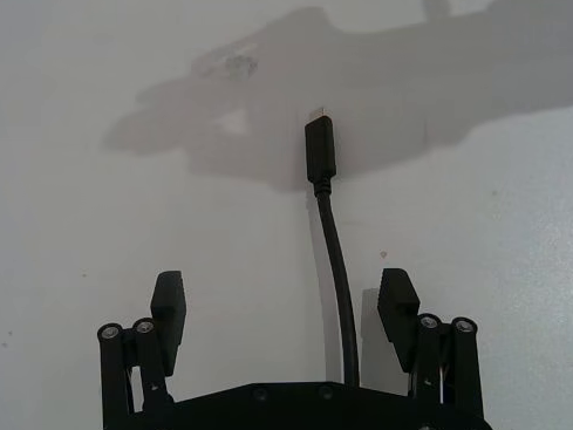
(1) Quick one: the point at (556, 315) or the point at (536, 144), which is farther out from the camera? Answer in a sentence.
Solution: The point at (536, 144) is more distant.
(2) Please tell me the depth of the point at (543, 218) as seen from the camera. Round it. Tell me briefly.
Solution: Maybe 8 inches.
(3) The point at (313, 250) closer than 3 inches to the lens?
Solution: No
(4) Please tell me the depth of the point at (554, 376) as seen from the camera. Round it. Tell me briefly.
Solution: 6 inches from the camera.
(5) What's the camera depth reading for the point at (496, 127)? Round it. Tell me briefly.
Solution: Around 9 inches.
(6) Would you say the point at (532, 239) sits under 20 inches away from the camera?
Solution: Yes
